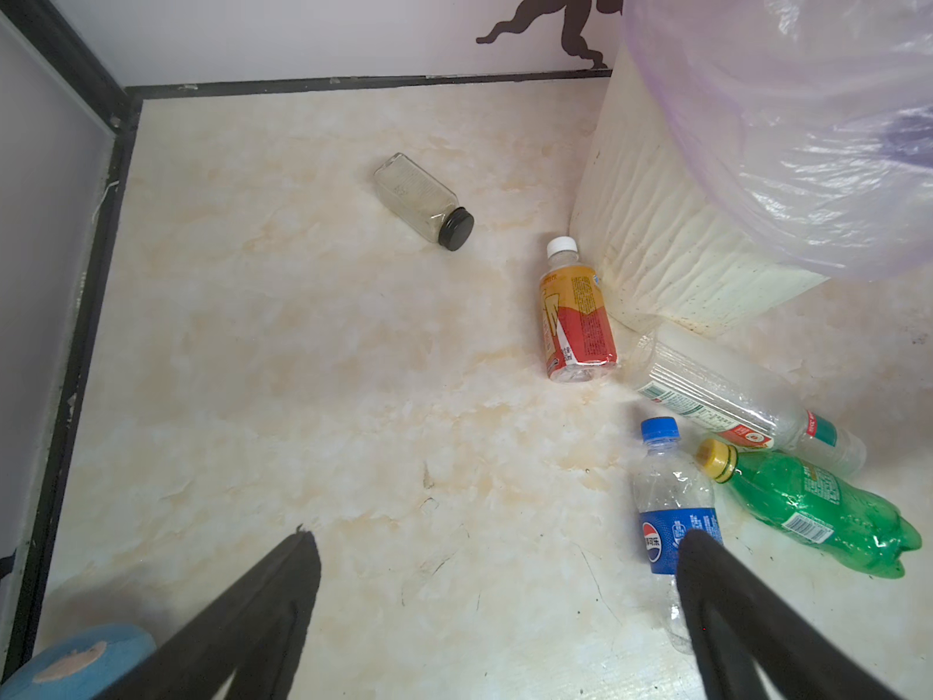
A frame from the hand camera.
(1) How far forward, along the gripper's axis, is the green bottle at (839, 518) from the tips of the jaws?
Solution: Around 5.7 inches.
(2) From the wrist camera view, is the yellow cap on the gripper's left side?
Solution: No.
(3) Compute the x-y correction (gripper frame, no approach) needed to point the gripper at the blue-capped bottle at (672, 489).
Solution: Right by 5.5 inches; down by 5.8 inches.
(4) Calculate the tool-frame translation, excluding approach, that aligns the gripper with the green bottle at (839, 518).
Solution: Right by 10.4 inches; down by 6.4 inches.
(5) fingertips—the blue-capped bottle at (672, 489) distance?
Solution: Around 10.1 inches.
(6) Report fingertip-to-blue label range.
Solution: Around 9.9 inches.
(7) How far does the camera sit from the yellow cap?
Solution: Around 12.7 inches.
